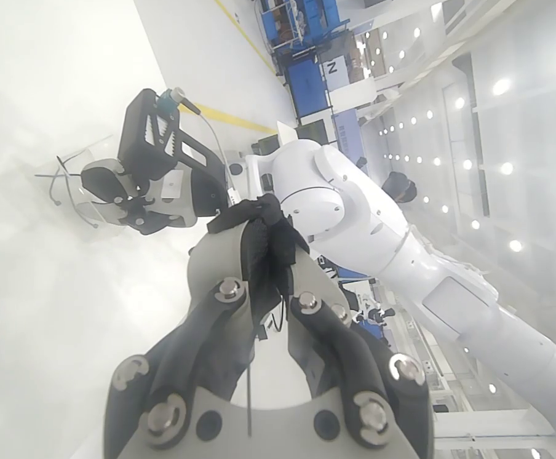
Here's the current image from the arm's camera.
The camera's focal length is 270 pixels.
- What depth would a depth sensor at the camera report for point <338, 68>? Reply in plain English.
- Point <338, 68> lies at roughly 5.57 m from the camera.
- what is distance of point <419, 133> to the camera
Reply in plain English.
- Point <419, 133> appears at a camera distance of 5.99 m.
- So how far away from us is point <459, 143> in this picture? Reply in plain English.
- From the viewpoint of this photo, point <459, 143> is 5.29 m away.
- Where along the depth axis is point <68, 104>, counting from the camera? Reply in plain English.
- From the viewpoint of this photo, point <68, 104> is 0.33 m away.
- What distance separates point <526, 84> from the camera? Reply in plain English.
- Point <526, 84> is at a depth of 4.01 m.
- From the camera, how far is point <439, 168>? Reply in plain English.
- The depth of point <439, 168> is 5.90 m.
